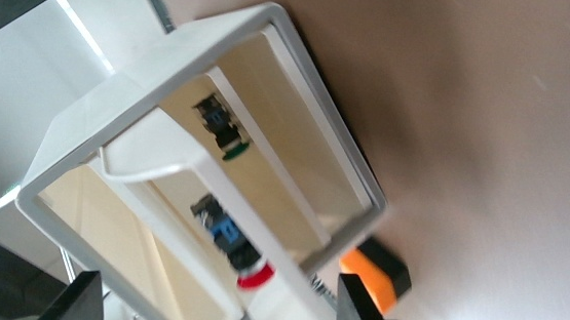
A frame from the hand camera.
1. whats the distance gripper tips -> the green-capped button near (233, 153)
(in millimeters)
approximately 313 mm
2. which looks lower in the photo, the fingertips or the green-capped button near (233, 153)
the fingertips
